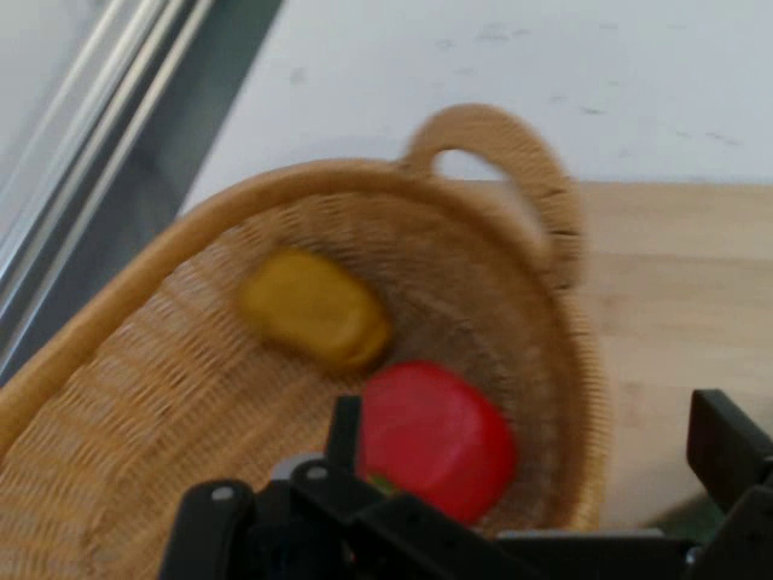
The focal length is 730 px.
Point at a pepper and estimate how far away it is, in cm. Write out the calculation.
Position in the image: (302, 301)
Edges: (251, 275), (387, 343)
Size in pixels = sqrt((387 - 251)^2 + (343 - 275)^2) = 152 px
Physical size ≈ 8.5 cm
Distance from the camera = focal length * physical size / size in pixels = 730 * 8.5 / 152 = 40.8 cm
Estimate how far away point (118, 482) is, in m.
0.42
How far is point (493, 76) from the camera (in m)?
0.49
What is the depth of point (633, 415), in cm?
37.1
